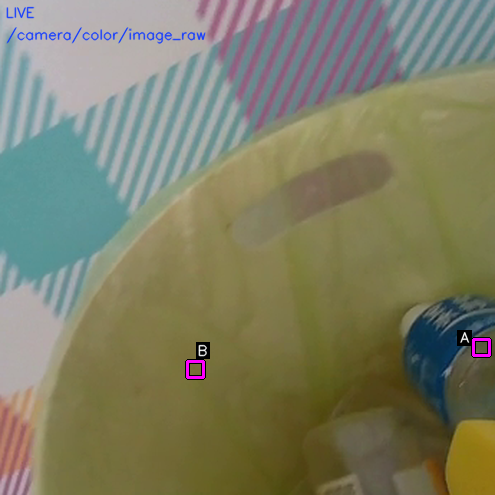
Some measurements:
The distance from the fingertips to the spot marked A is twenty centimetres.
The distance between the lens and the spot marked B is twenty-nine centimetres.
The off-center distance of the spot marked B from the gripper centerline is one centimetre right.
